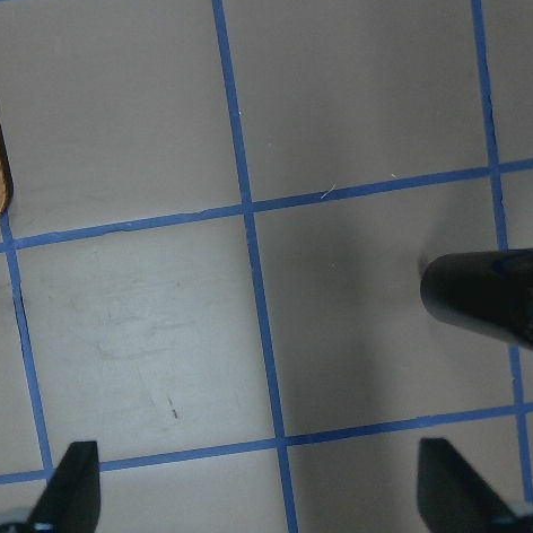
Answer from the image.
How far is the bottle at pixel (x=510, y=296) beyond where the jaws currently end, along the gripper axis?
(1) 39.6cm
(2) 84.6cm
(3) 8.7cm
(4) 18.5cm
4
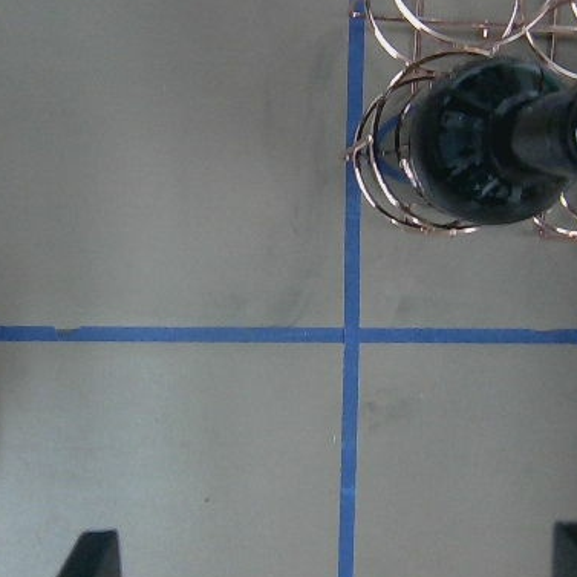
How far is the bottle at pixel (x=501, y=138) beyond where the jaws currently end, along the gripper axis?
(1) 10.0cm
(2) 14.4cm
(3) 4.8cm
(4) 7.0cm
1
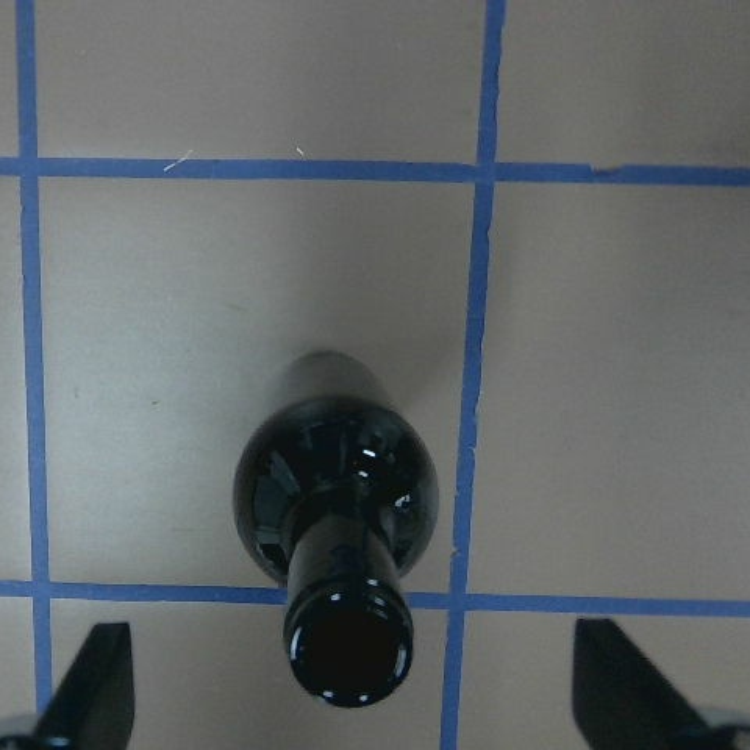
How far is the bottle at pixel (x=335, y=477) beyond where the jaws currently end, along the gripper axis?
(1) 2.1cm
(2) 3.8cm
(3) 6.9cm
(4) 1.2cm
3
